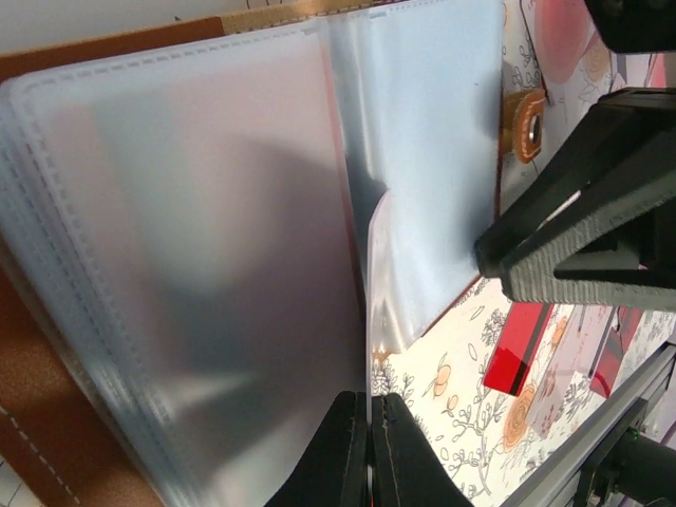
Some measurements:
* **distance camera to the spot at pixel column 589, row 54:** 0.205 m
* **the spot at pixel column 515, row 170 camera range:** 0.173 m
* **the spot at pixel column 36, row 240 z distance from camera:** 0.069 m
